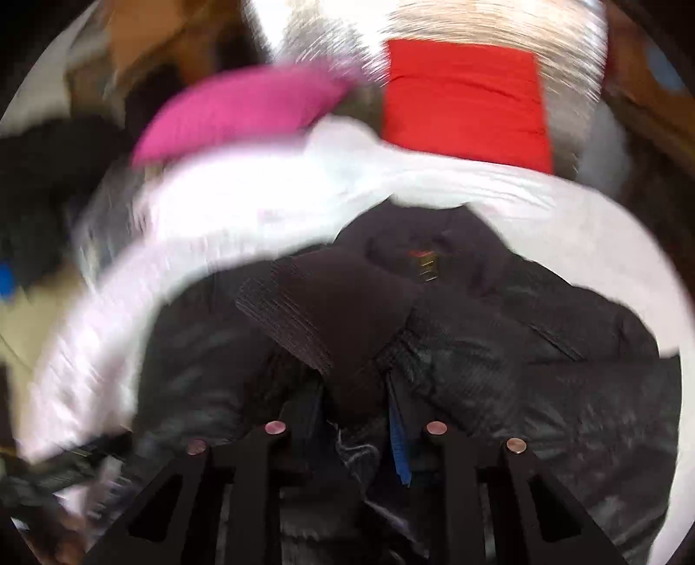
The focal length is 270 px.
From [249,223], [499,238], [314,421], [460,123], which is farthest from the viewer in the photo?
[460,123]

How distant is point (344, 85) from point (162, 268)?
55.6cm

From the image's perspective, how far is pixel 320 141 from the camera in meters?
0.353

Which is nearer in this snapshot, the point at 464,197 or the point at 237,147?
the point at 464,197

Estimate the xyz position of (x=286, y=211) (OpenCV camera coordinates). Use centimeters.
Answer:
(-8.9, -12.8, 34.1)

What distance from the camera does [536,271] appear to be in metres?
0.192

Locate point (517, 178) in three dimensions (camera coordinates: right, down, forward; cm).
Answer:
(26.0, -20.0, 32.8)

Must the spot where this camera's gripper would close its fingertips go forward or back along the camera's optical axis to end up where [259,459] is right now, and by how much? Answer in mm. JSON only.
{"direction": "back", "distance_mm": 66}

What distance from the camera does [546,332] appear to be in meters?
0.154

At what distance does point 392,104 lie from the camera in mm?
449

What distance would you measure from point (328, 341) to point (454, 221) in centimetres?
19.3

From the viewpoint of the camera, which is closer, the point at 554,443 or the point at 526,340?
the point at 554,443

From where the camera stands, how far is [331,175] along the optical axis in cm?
34.3

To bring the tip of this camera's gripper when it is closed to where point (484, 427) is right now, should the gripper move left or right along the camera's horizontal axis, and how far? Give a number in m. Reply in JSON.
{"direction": "right", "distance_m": 0.067}

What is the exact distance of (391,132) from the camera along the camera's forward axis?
17.92 inches

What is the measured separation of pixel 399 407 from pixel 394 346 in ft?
0.148

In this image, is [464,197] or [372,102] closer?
[464,197]

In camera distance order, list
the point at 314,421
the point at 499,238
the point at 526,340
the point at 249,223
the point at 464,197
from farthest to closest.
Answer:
the point at 249,223
the point at 464,197
the point at 499,238
the point at 526,340
the point at 314,421

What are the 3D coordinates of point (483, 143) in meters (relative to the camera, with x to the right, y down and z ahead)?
(0.250, -0.309, 0.396)

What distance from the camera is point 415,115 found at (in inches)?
16.84

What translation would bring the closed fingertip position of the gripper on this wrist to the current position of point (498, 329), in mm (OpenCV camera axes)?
(89, -22, 17)

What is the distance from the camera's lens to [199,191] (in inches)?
14.71

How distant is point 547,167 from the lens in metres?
0.382

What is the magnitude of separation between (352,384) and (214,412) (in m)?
0.094

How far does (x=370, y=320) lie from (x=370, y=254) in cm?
10.4

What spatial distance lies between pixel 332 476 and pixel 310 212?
0.997 feet

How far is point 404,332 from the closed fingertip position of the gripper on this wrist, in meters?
0.036
